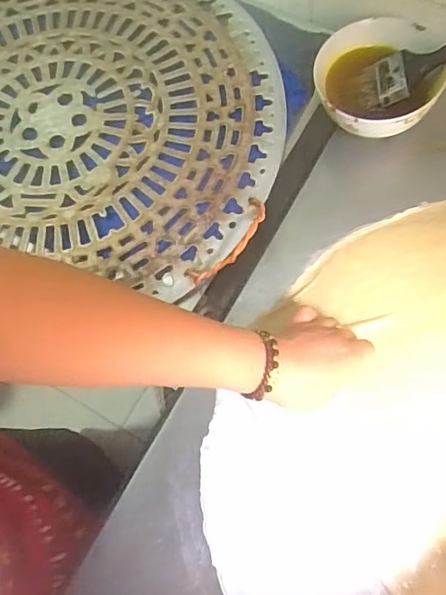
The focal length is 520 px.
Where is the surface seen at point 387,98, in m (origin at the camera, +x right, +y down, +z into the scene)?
(0.178, -0.215, 0.546)

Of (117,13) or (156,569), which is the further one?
(117,13)

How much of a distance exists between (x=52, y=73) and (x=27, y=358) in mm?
450

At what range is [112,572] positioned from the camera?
18.77 inches

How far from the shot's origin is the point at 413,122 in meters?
0.527

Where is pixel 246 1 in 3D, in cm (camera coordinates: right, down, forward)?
(2.9, -36.3, 63.6)

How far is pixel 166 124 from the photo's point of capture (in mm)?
588

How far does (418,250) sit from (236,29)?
0.343 meters

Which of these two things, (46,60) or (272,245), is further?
(46,60)

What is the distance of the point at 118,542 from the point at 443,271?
413 mm

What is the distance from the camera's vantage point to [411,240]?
1.757 feet

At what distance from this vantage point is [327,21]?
2.071 ft

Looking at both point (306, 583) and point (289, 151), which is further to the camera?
point (289, 151)

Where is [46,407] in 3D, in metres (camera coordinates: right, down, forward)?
(-0.438, 0.274, 1.322)

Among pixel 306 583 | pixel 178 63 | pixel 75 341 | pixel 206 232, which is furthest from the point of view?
pixel 178 63

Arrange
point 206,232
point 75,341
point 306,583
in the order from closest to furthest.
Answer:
point 75,341
point 306,583
point 206,232

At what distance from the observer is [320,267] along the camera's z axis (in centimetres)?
54.1

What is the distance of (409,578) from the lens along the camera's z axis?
0.430 meters

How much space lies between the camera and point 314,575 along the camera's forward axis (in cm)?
45.4

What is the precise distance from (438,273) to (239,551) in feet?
1.094

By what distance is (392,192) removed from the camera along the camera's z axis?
55.5 cm

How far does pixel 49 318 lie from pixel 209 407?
0.799 ft

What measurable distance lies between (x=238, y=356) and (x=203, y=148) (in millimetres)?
285
